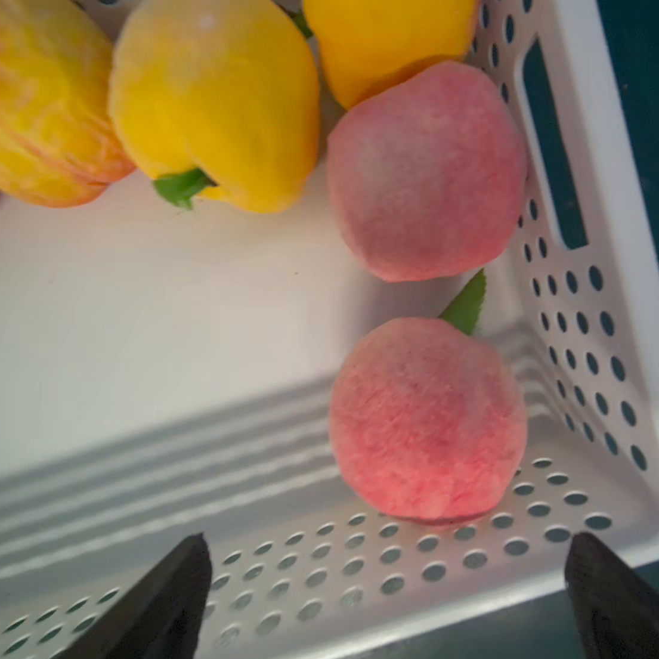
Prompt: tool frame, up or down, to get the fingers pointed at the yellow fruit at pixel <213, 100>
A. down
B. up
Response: B.

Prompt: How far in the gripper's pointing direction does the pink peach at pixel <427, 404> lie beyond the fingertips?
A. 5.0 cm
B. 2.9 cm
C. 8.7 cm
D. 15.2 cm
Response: A.

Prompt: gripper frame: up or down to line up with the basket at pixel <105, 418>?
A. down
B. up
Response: A.

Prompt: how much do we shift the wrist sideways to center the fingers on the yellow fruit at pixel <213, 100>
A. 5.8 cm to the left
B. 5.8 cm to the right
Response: A.

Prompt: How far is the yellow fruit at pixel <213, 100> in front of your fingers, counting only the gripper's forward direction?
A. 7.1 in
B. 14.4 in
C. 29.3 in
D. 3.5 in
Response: D.

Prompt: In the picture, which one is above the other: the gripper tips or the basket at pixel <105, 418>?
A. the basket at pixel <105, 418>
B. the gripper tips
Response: A.

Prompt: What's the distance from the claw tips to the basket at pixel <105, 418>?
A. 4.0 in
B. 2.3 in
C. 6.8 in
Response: C.

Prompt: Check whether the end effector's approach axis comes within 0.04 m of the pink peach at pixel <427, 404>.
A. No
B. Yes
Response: B.

